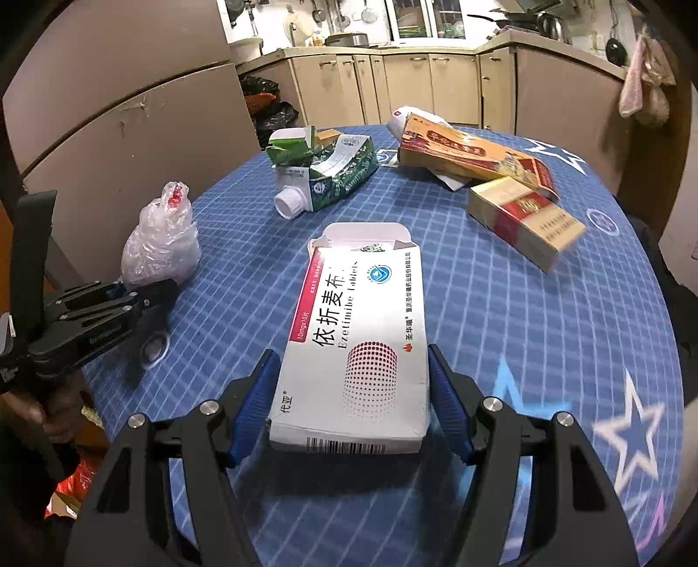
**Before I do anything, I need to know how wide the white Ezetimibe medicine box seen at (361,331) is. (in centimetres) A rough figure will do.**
Roughly 6 centimetres.

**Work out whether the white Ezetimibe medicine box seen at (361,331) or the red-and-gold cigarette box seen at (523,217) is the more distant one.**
The red-and-gold cigarette box is the farther one.

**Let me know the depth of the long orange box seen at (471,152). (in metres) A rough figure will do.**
Roughly 0.21 metres.

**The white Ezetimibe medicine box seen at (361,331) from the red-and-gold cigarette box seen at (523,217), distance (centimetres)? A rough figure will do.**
Straight line: 14 centimetres.

